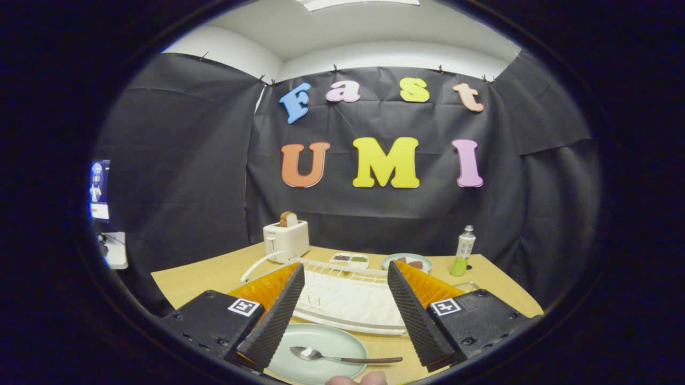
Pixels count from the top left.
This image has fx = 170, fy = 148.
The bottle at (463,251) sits 454 millimetres from the camera.
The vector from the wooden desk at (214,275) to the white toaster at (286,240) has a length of 323 millimetres.
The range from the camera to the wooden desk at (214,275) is 380 millimetres.
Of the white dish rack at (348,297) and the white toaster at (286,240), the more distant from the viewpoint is the white toaster.
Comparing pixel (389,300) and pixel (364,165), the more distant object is pixel (364,165).
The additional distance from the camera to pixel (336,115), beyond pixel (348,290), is 512 millimetres.
